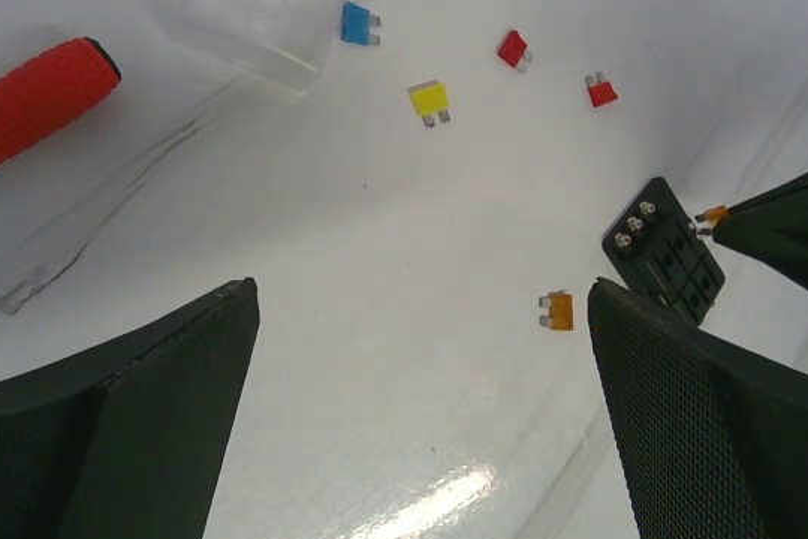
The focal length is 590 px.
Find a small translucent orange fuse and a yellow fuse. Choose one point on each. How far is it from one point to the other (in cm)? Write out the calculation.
Small translucent orange fuse: pixel (560, 318), depth ≈ 30.8 cm
Yellow fuse: pixel (430, 98), depth ≈ 29.0 cm
Difference in the image plane ≈ 13.1 cm
Depth difference = 30.8 - 29.0 = 1.8 cm
Straight-line distance = sqrt(difference in the image plane^2 + depth difference^2) = sqrt(13.1^2 + 1.8^2) = 13.2 cm
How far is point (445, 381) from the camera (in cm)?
27.0
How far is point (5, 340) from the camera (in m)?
0.192
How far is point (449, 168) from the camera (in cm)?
28.9
